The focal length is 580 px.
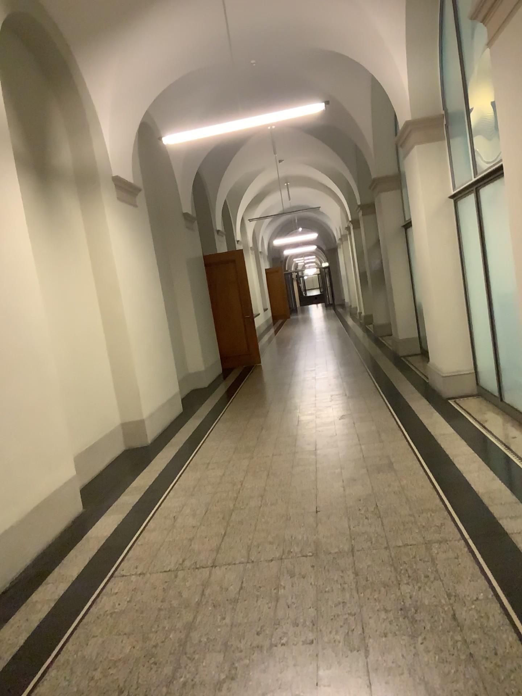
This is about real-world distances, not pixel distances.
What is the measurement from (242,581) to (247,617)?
1.10 feet

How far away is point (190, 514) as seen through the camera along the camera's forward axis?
412 centimetres

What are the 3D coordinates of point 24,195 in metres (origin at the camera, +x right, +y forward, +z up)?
(-1.78, 4.34, 1.13)

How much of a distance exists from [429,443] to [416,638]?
261 cm

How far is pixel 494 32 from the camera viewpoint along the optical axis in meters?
3.46

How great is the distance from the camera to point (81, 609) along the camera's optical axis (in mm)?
3057

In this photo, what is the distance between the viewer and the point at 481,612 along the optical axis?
98.7 inches

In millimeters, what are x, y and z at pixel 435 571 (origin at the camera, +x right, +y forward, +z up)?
(864, 2893, -1124)

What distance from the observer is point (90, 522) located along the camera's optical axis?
425 cm

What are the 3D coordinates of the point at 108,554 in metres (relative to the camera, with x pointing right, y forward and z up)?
(-0.97, 3.68, -1.33)

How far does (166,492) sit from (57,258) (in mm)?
2145

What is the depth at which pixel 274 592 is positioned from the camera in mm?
2908

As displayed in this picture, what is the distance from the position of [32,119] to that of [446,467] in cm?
425

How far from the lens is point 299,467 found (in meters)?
4.74

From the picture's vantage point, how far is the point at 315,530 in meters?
3.56

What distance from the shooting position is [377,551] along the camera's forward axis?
3.17 meters

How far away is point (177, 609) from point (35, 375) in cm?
209
